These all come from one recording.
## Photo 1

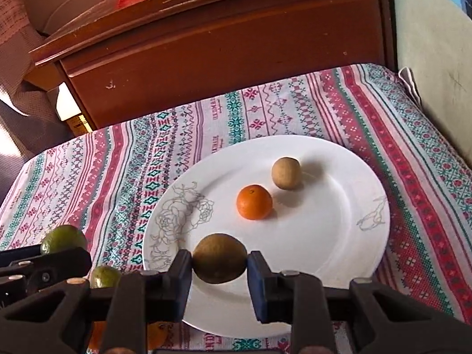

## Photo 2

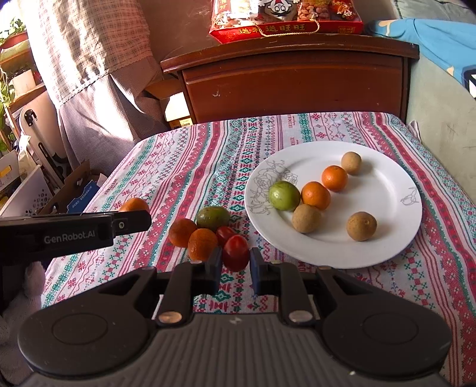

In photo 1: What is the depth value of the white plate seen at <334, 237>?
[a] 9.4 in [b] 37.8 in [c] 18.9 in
a
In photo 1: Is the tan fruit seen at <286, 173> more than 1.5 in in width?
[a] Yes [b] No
b
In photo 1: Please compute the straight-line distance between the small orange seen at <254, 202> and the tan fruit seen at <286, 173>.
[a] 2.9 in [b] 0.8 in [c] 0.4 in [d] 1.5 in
d
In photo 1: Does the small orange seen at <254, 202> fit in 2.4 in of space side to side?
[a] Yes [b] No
a
